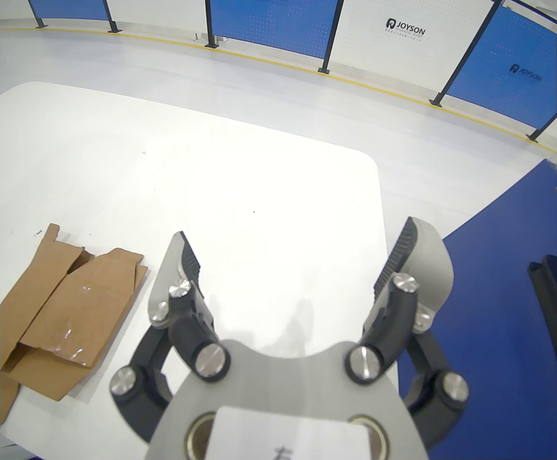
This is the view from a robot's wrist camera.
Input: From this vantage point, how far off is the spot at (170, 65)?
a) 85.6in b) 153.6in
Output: a) 85.6in
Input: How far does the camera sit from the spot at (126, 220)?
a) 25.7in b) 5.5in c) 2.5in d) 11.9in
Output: d) 11.9in
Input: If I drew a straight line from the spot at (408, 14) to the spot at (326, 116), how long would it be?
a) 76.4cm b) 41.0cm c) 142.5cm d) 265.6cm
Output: c) 142.5cm
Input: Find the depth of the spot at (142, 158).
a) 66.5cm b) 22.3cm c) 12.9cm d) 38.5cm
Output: d) 38.5cm
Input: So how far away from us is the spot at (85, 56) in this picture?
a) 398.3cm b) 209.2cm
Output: b) 209.2cm
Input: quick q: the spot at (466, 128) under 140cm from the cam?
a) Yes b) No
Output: b) No
